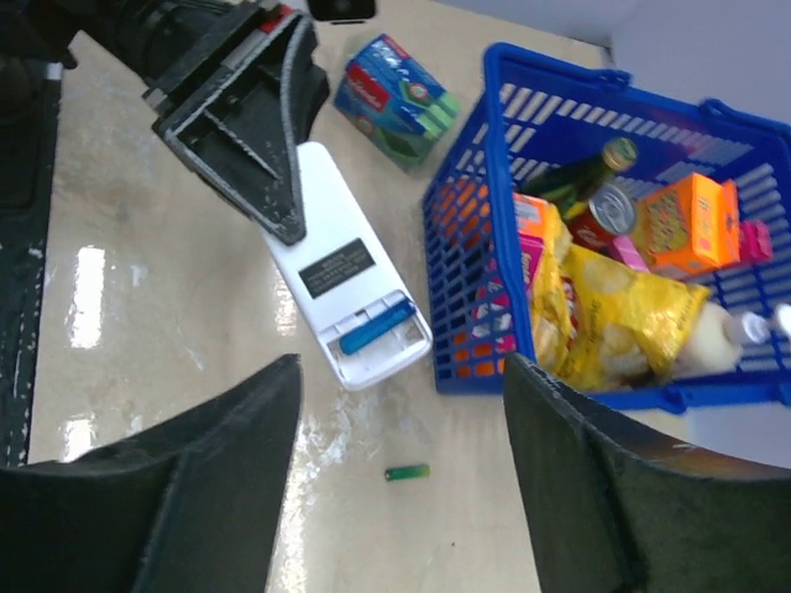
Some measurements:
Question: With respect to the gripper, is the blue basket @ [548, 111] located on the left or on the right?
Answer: Right.

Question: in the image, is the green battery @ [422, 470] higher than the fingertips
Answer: No.

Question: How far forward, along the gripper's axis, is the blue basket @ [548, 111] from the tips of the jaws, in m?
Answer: 0.342 m.

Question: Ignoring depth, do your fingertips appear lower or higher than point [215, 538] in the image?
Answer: Higher.

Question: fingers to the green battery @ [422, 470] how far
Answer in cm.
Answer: 34.9 cm.

